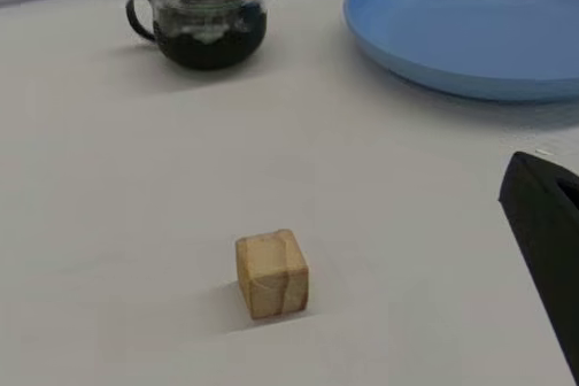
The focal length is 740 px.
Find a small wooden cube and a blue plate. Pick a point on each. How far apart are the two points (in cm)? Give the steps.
Small wooden cube: pixel (267, 254), depth ~ 30.8 cm
Blue plate: pixel (502, 24), depth ~ 49.1 cm
Difference in the image plane ~ 22.9 cm
Depth difference = 49.1 - 30.8 = 18.3 cm
Total distance = sqrt(difference in the image plane**2 + depth difference**2) = sqrt(22.9**2 + 18.3**2) = 29.3 cm
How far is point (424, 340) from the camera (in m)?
0.294
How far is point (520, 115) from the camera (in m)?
0.412
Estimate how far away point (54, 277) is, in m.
0.348
